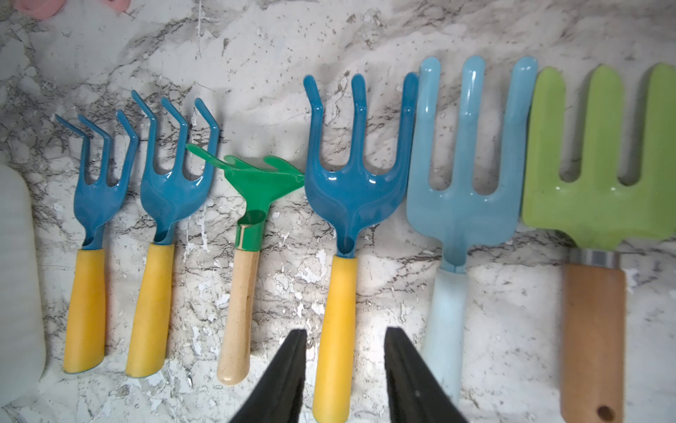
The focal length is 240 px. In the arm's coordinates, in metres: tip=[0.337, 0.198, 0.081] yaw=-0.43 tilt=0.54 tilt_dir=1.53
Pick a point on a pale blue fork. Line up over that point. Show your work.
Pale blue fork: pixel (461, 205)
Going straight down, the gripper lands at: (362, 291)
Error right in the image ≈ 0.062 m
Error up in the image ≈ 0.055 m
Image right, in the arm's axes = (cos(yaw), sin(yaw)) = (cos(-0.43), sin(-0.43)) = (0.909, -0.417)
Image up, in the arm's axes = (-sin(yaw), cos(yaw)) = (0.417, 0.909)
Move = error right * image right + error up * image up = 0.062 * (0.909, -0.417) + 0.055 * (0.417, 0.909) = (0.079, 0.024) m
Target = tip + move = (0.337, 0.198) + (0.079, 0.024) = (0.416, 0.222) m
Length of the move = sqrt(0.079^2 + 0.024^2) = 0.083 m
Lined up to begin with (within 0.02 m)? 0.083 >= 0.02, so no
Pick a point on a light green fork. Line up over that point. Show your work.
Light green fork: pixel (600, 205)
Going straight down, the gripper lands at: (362, 291)
Error right in the image ≈ 0.131 m
Error up in the image ≈ 0.055 m
Image right, in the arm's axes = (cos(yaw), sin(yaw)) = (cos(-0.43), sin(-0.43)) = (0.909, -0.417)
Image up, in the arm's axes = (-sin(yaw), cos(yaw)) = (0.417, 0.909)
Move = error right * image right + error up * image up = 0.131 * (0.909, -0.417) + 0.055 * (0.417, 0.909) = (0.142, -0.005) m
Target = tip + move = (0.337, 0.198) + (0.142, -0.005) = (0.479, 0.193) m
Length of the move = sqrt(0.142^2 + (-0.005)^2) = 0.142 m
Lined up to begin with (within 0.02 m)? 0.142 >= 0.02, so no
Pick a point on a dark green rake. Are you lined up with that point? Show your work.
Dark green rake: pixel (252, 183)
Going straight down, the gripper lands at: (362, 291)
Error right in the image ≈ -0.080 m
Error up in the image ≈ 0.071 m
Image right, in the arm's axes = (cos(yaw), sin(yaw)) = (cos(-0.43), sin(-0.43)) = (0.909, -0.417)
Image up, in the arm's axes = (-sin(yaw), cos(yaw)) = (0.417, 0.909)
Move = error right * image right + error up * image up = -0.080 * (0.909, -0.417) + 0.071 * (0.417, 0.909) = (-0.043, 0.098) m
Target = tip + move = (0.337, 0.198) + (-0.043, 0.098) = (0.294, 0.296) m
Length of the move = sqrt((-0.043)^2 + 0.098^2) = 0.107 m
Lined up (within 0.02 m)? 0.107 >= 0.02, so no
